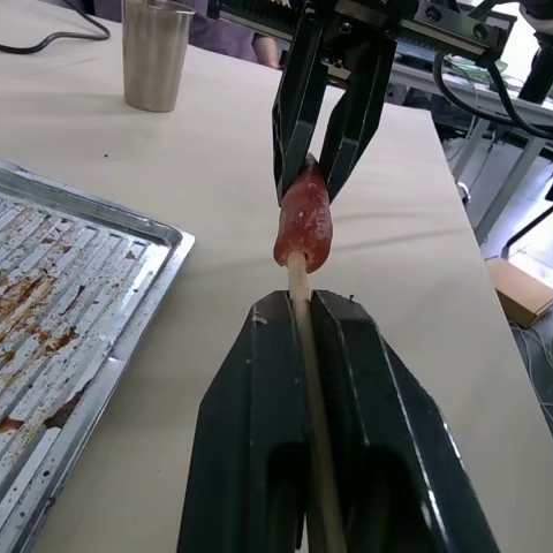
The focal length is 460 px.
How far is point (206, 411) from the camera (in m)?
0.067
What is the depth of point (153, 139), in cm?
35.9
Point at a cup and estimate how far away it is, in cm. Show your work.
Position in the image: (154, 23)
Edge pixels: (123, 54), (183, 56)
Size in the image = √((183 - 123)² + (56 - 54)²) = 60 px
Actual size ≈ 5.0 cm
Depth = focal length · actual size / size in the image = 460 · 5.0 / 60 = 38.3 cm
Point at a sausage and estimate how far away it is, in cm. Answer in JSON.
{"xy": [305, 221], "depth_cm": 12.6}
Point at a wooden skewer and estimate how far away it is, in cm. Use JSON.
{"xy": [323, 490], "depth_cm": 6.5}
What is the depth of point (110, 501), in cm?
12.9
